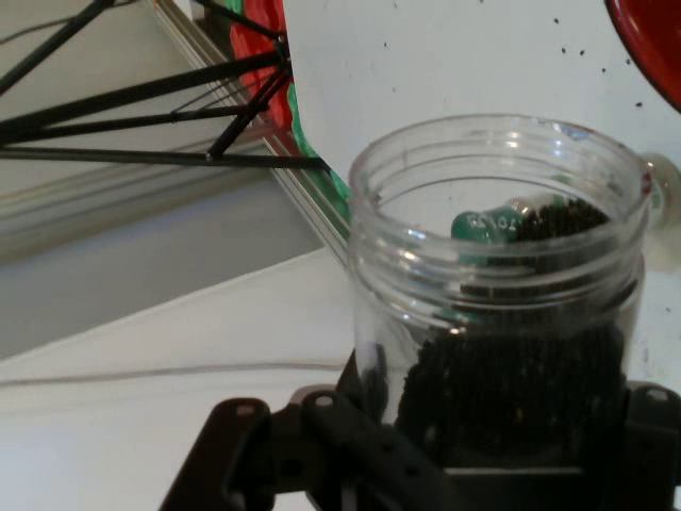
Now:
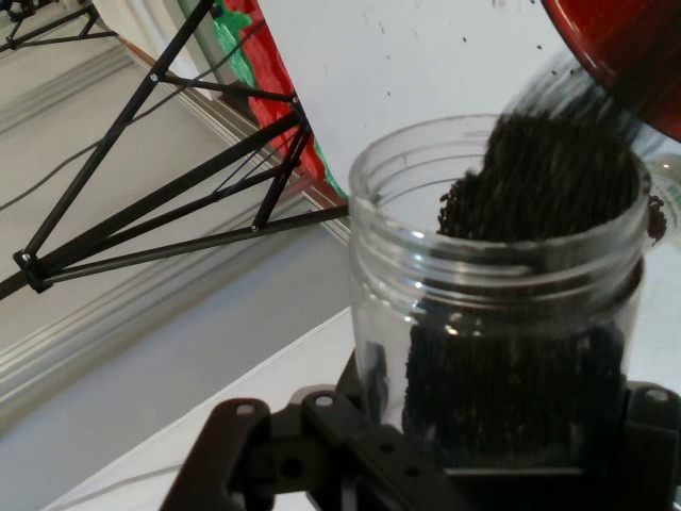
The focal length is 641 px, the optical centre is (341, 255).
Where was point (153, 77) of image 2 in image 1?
out of view
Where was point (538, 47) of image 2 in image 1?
[555, 20]
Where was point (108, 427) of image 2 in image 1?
[5, 323]
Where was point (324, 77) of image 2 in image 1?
[320, 15]
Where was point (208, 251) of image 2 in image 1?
[151, 172]
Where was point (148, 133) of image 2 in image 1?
[114, 40]
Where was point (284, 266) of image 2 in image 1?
[227, 207]
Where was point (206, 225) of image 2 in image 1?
[156, 145]
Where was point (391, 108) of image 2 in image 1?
[383, 61]
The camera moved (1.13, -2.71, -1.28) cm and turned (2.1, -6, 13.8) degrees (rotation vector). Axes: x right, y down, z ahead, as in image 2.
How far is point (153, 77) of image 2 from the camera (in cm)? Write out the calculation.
Same point in image 1: out of view, so can't triangulate
Depth by eye ≈ 84.8 cm
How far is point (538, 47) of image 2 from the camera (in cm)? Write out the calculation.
Same point in image 1: (555, 20)
Lens distortion: small
Without the rotation = (555, 20) rotated by (-2.1, 6, -13.8) degrees = (566, -15)
Disparity in y = -15 - 47 = -62 px
Pixels from centre = -15 - 255 = -270 px
Depth = (focal length · move down - pixels from centre · move ahead) / disparity = (641 · (-2.71) - (-270) · (-1.28)) / (-62) = (-1737.11 - 345.6) / (-62) = -2082.71 / (-62) = 33.6 cm
